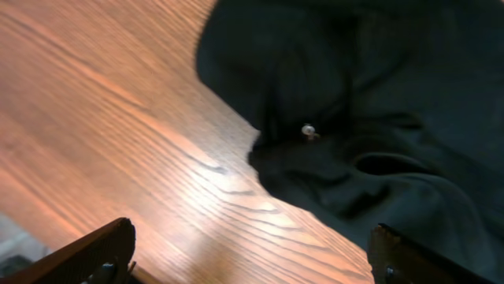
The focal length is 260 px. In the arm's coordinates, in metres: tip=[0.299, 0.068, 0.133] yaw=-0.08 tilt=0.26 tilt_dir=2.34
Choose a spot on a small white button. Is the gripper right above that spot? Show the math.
Small white button: at (309, 130)
Going straight down, the gripper lands at: (282, 136)
Offset right in the picture ≈ 0.022 m
Offset up in the picture ≈ 0.007 m
Picture right, in the arm's axes = (cos(yaw), sin(yaw)) = (cos(-0.08), sin(-0.08)) = (0.997, -0.080)
Picture up, in the arm's axes = (-sin(yaw), cos(yaw)) = (0.080, 0.997)
Move = offset right · picture right + offset up · picture up = 0.022 · (0.997, -0.080) + 0.007 · (0.080, 0.997) = (0.022, 0.005) m
New position = tip + move = (0.299, 0.068) + (0.022, 0.005) = (0.321, 0.073) m
Length of the move = √(0.022² + 0.005²) = 0.023 m
Lined up (within 0.02 m)? 0.023 ≥ 0.02, so no
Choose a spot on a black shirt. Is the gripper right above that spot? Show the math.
Black shirt: at (379, 102)
Going straight down, the gripper lands at: (282, 136)
Offset right in the picture ≈ 0.076 m
Offset up in the picture ≈ 0.033 m
Picture right, in the arm's axes = (cos(yaw), sin(yaw)) = (cos(-0.08), sin(-0.08)) = (0.997, -0.080)
Picture up, in the arm's axes = (-sin(yaw), cos(yaw)) = (0.080, 0.997)
Move = offset right · picture right + offset up · picture up = 0.076 · (0.997, -0.080) + 0.033 · (0.080, 0.997) = (0.078, 0.027) m
New position = tip + move = (0.299, 0.068) + (0.078, 0.027) = (0.377, 0.095) m
Length of the move = √(0.078² + 0.027²) = 0.083 m
Lined up (within 0.02 m)? 0.083 ≥ 0.02, so no
